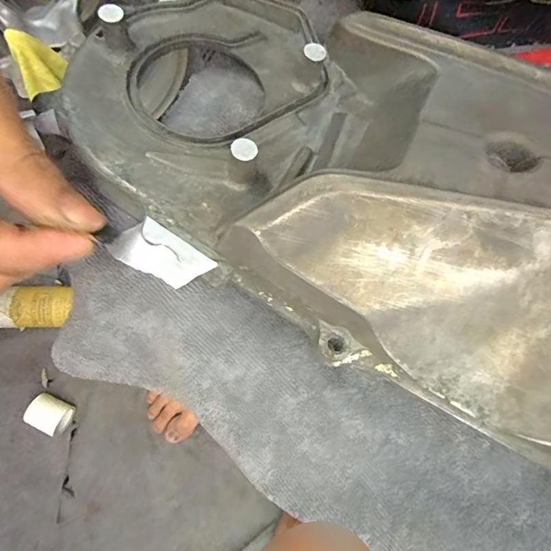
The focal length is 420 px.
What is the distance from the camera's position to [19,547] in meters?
0.583

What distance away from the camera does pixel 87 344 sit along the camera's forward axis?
8.51 inches

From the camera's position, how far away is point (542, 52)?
27.1 cm

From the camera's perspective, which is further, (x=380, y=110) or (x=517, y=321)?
(x=380, y=110)

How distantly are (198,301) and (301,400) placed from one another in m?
0.074

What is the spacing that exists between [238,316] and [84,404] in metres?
0.535

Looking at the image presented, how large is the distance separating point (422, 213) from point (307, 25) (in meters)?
0.156

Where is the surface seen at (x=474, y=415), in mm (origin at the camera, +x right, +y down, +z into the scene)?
(88, 62, 185)

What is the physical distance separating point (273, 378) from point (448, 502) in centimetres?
10.7

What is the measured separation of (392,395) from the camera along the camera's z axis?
0.754 feet

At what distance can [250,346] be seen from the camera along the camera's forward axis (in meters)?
0.208

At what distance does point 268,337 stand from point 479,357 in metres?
0.097

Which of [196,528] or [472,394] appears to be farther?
[196,528]

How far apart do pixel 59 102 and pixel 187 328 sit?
0.420 feet

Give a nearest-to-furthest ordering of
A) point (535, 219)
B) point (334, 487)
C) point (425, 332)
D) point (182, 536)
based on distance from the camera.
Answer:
point (535, 219) → point (425, 332) → point (334, 487) → point (182, 536)

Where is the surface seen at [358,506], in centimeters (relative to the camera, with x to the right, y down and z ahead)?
(4.4, 12.1, 21.9)

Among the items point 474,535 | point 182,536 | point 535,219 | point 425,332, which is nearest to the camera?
point 535,219

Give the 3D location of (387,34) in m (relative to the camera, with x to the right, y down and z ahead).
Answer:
(0.057, -0.122, 0.210)

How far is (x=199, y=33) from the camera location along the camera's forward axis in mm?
230

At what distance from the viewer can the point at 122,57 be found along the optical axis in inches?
8.53

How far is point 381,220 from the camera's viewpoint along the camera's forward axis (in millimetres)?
164

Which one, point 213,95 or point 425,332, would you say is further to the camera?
point 213,95

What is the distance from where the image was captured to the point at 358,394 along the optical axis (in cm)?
22.7
